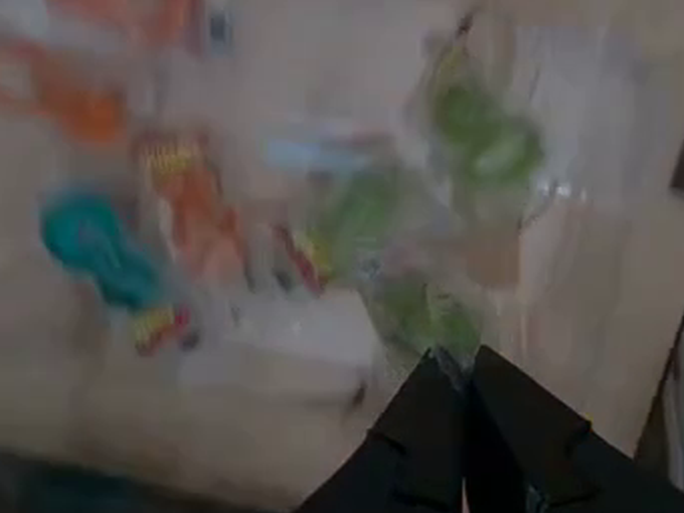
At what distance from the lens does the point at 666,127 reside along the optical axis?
0.714ft

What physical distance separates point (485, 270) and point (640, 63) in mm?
88

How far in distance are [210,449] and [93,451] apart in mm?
42

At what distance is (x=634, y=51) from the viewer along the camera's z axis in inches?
8.46

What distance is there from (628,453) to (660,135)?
117 millimetres

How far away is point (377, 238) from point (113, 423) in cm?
11.6

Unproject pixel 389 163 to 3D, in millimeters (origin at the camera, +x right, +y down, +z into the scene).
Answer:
(16, -31, 221)

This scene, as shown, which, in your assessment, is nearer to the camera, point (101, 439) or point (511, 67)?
point (511, 67)

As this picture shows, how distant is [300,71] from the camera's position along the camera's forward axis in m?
0.22

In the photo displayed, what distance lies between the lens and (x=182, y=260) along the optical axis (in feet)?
0.72

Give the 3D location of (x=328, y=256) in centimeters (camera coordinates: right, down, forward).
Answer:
(-0.4, 0.0, 22.1)

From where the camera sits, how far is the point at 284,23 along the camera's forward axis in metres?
0.22

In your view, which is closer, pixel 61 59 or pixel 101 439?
pixel 61 59

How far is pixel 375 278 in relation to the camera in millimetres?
225

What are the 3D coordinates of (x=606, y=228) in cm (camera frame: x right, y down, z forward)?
(9.3, -1.0, 22.3)

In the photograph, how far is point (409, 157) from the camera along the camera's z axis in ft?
0.73

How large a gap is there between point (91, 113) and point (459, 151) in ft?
0.40

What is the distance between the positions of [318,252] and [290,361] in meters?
0.04

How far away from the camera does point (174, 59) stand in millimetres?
217

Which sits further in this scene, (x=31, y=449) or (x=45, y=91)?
(x=31, y=449)

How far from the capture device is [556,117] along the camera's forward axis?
0.716ft
